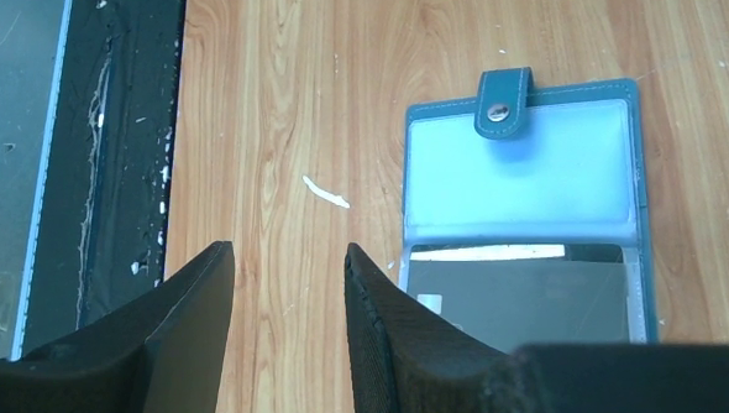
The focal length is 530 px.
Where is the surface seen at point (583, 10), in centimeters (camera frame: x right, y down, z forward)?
(10.4, -9.4, 26.4)

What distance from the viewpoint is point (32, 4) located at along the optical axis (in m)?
0.437

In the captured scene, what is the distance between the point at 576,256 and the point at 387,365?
17.3 cm

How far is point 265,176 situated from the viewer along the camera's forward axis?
309mm

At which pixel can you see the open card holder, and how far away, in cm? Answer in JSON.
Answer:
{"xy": [525, 177], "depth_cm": 24.5}

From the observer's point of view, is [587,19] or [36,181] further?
[36,181]

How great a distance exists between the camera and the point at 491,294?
0.229 meters

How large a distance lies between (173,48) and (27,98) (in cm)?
15.2

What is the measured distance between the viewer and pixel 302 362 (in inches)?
10.83

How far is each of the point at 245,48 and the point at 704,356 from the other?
0.336 m

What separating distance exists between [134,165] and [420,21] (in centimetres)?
21.0

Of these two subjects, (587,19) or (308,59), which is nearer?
(587,19)

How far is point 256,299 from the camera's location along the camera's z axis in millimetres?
293

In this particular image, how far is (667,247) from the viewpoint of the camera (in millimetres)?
230

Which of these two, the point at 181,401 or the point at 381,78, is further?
the point at 381,78

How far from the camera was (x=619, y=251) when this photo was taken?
221 millimetres

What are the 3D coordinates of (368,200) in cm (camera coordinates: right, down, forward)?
(0.1, -0.3, 28.2)

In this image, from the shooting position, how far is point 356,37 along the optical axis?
0.308 m
